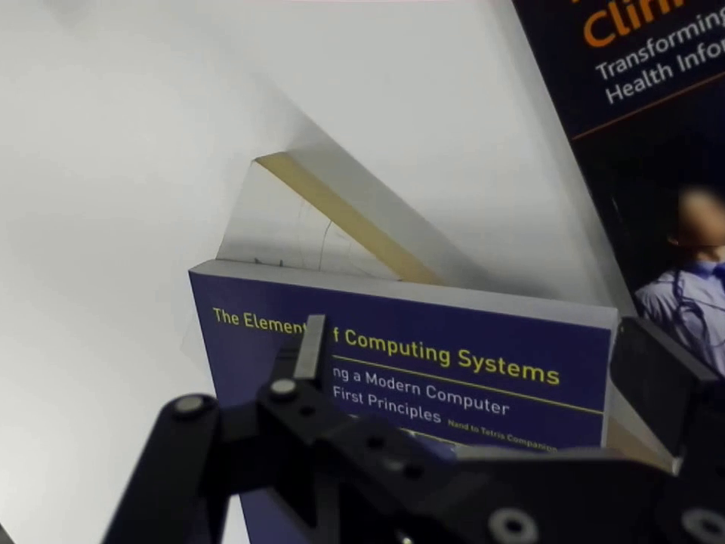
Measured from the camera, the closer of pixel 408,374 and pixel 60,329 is pixel 408,374.
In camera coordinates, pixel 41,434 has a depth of 53.7 centimetres.
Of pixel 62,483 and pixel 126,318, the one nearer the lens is pixel 126,318.
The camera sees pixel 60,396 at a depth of 48.7 centimetres.
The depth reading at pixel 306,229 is 24.9 centimetres.
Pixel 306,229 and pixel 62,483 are 48.7 centimetres apart.
